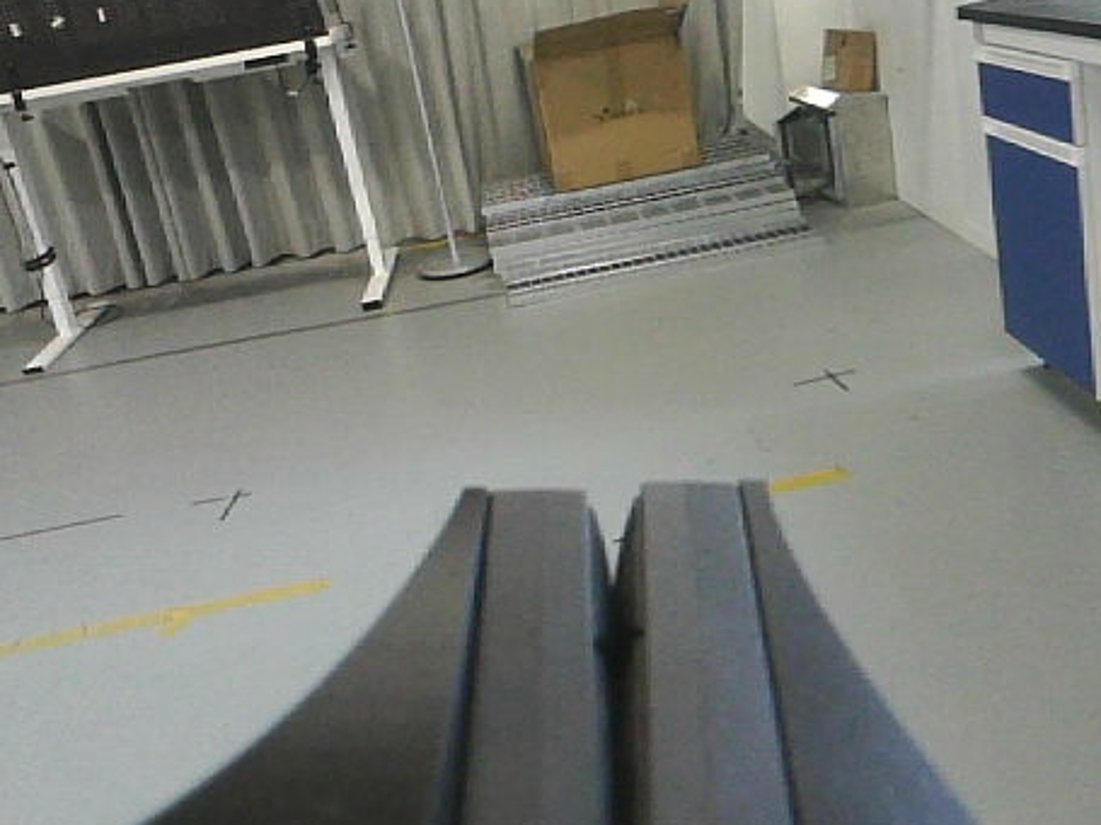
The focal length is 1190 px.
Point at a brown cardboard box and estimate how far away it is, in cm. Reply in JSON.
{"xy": [615, 81], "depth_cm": 382.2}
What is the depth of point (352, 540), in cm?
226.0
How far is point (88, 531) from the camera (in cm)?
249.6
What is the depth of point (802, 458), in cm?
227.6
